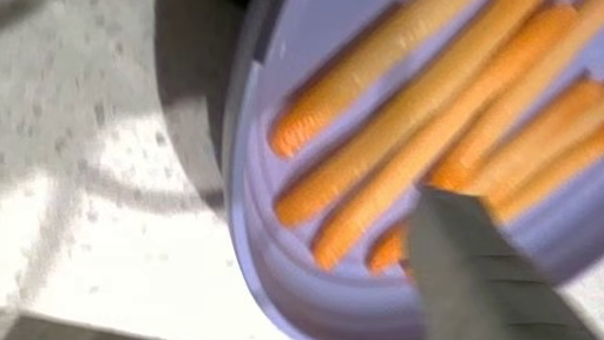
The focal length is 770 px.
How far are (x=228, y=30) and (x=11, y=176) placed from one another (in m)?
0.064

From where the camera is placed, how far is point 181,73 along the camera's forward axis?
0.193 metres

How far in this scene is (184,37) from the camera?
0.616 ft

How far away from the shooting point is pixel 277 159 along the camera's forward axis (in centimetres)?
20.2

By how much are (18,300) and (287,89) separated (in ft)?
0.298

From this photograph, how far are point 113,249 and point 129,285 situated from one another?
0.015 m

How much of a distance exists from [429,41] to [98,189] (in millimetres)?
92

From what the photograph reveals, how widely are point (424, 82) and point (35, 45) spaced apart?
3.99 inches

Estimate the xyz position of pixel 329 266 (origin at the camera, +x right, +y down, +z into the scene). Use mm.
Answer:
(7, 28, 229)

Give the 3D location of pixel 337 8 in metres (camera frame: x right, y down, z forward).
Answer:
(0.007, -0.037, 0.189)

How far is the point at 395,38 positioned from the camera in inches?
7.96

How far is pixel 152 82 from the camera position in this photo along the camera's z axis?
0.190 meters

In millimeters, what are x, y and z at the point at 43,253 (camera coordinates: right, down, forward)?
(-69, 22, 196)

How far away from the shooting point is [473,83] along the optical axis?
22.5 centimetres

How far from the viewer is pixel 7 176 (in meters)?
0.178

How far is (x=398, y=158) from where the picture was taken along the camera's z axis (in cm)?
22.3

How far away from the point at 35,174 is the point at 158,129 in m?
0.034

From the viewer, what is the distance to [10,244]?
7.43 inches
